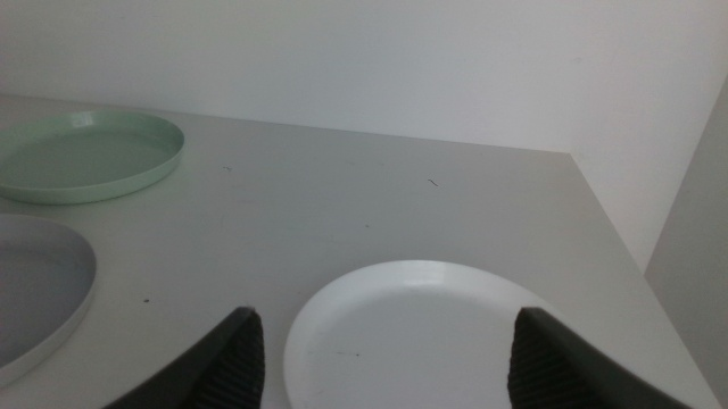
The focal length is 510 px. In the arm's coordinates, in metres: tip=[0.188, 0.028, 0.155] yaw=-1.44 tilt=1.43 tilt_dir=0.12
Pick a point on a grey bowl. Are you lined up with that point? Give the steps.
Grey bowl: pixel (33, 283)
Where the gripper would land if lowered straight down: below the picture
Offset right in the picture ≈ -0.230 m
Offset up in the picture ≈ 0.205 m
Picture right, in the arm's axes = (cos(yaw), sin(yaw)) = (cos(-1.44), sin(-1.44)) = (0.130, -0.991)
Picture up, in the arm's axes = (-sin(yaw), cos(yaw)) = (0.991, 0.130)
Move = offset right * picture right + offset up * picture up = -0.230 * (0.130, -0.991) + 0.205 * (0.991, 0.130) = (0.173, 0.255) m
Target = tip + move = (0.188, 0.028) + (0.173, 0.255) = (0.361, 0.283) m
Length of the move = sqrt(0.173^2 + 0.255^2) = 0.308 m
Lined up (within 0.02 m)? 0.308 >= 0.02, so no
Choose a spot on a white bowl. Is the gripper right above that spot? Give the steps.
White bowl: pixel (421, 330)
Where the gripper would land if lowered straight down: below the picture
Offset right in the picture ≈ 0.044 m
Offset up in the picture ≈ 0.182 m
Picture right, in the arm's axes = (cos(yaw), sin(yaw)) = (cos(-1.44), sin(-1.44)) = (0.130, -0.991)
Picture up, in the arm's axes = (-sin(yaw), cos(yaw)) = (0.991, 0.130)
Move = offset right * picture right + offset up * picture up = 0.044 * (0.130, -0.991) + 0.182 * (0.991, 0.130) = (0.186, -0.020) m
Target = tip + move = (0.188, 0.028) + (0.186, -0.020) = (0.374, 0.008) m
Length of the move = sqrt(0.186^2 + (-0.020)^2) = 0.187 m
Lined up (within 0.02 m)? 0.187 >= 0.02, so no
